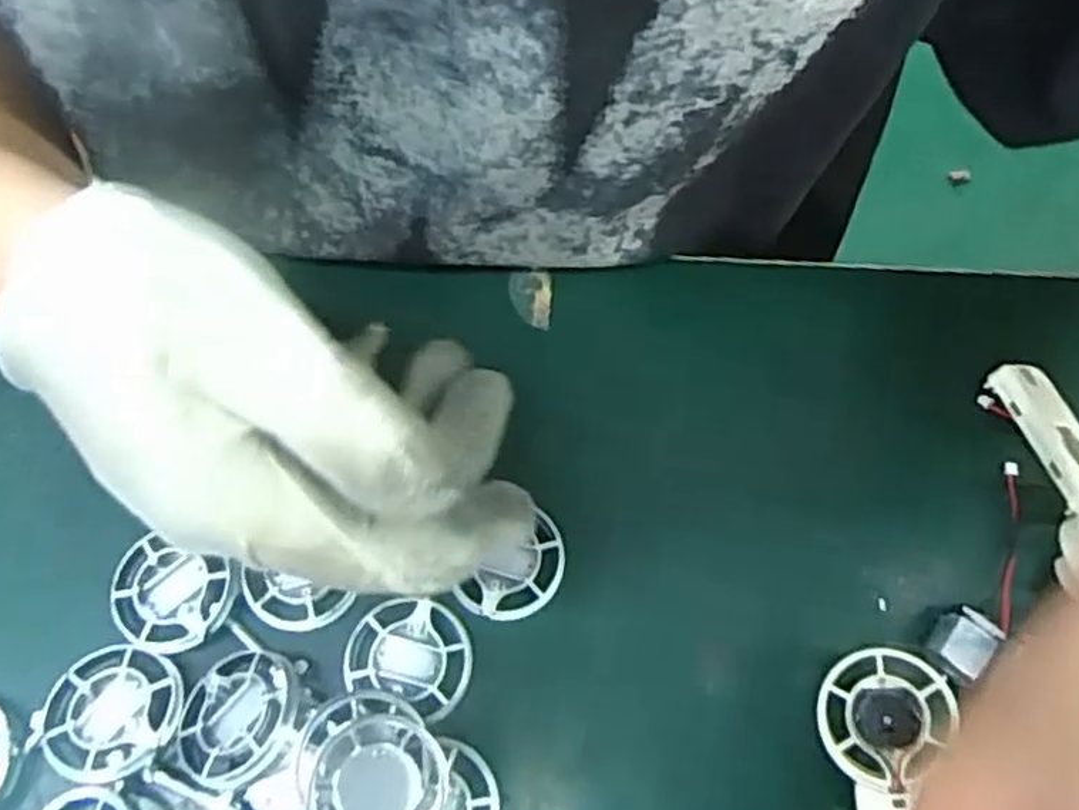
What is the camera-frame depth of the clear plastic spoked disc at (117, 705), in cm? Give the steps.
Opposite edges: (35, 713), (182, 713)
Real span parallel to the image plane ≈ 4.4 cm
Span in the image = 182 - 35 = 147 px
Focal length ≈ 920 px
Distance = focal length · real span / span in the image = 920 · 4.4 / 147 = 27.5 cm
